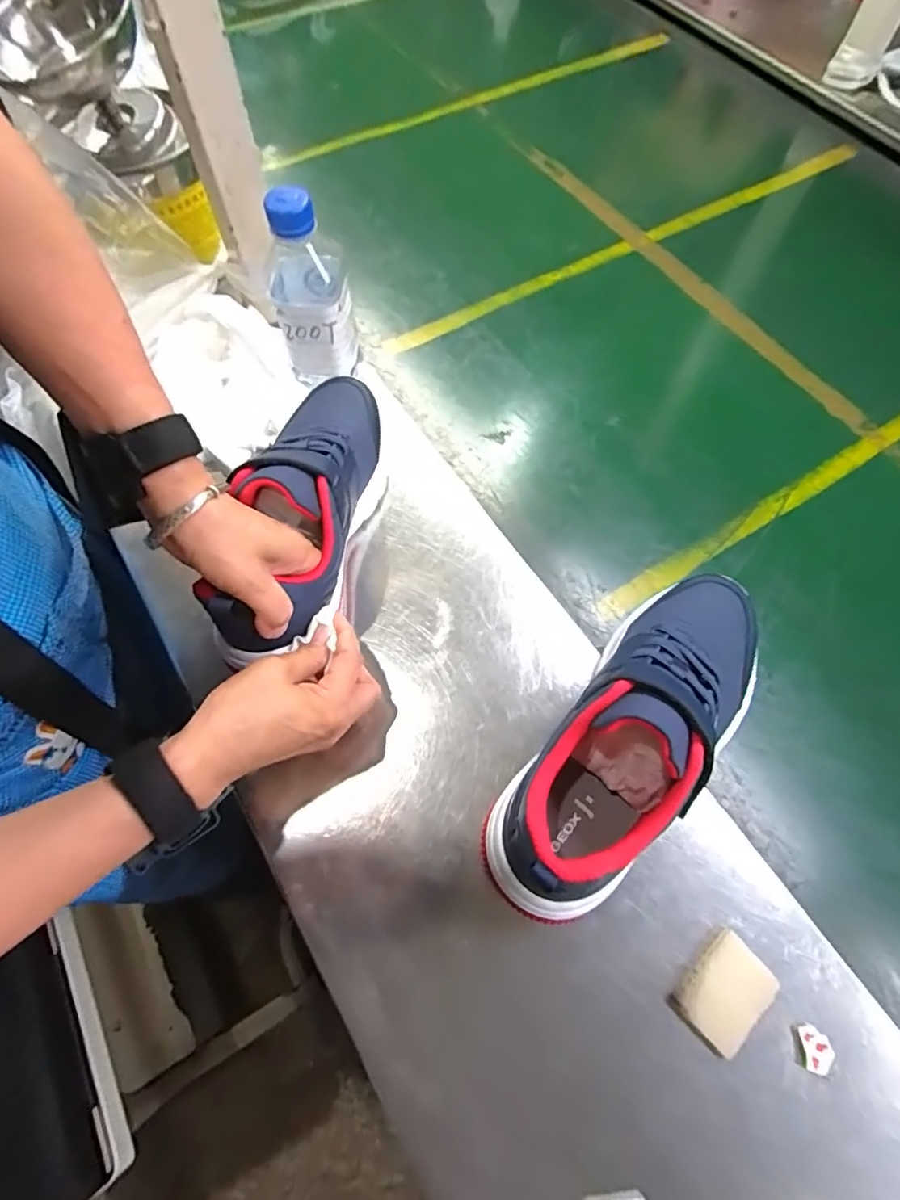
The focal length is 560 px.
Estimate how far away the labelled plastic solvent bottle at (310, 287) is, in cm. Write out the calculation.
Edge pixels: (284, 185), (327, 380)
Actual span ~ 15.9 cm
Span in pixels = sqrt((327 - 284)**2 + (380 - 185)**2) = 200 px
Distance = focal length * actual span / span in pixels = 560 * 15.9 / 200 = 44.5 cm
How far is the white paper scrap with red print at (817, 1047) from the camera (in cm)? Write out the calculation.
Edge pixels: (810, 1024), (822, 1077)
Actual span ~ 3.1 cm
Span in pixels = sqrt((822 - 810)**2 + (1077 - 1024)**2) = 54 px
Distance = focal length * actual span / span in pixels = 560 * 3.1 / 54 = 32.1 cm
